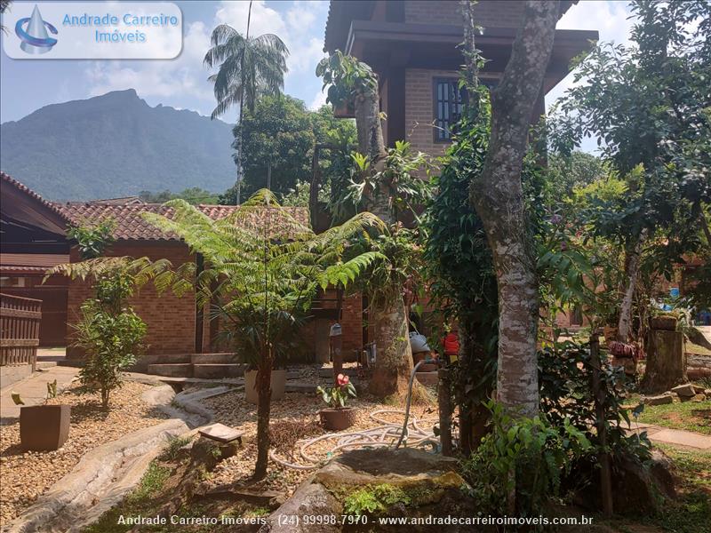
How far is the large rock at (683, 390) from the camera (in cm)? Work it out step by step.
Endpoints: (671, 391), (694, 386)
Physical size ~ 38.9 cm
Apparent size = sqrt((694 - 671)**2 + (391 - 386)**2) = 24 px
Focal length ~ 500 px
Distance = focal length * physical size / apparent size = 500 * 38.9 / 24 = 810.4 cm
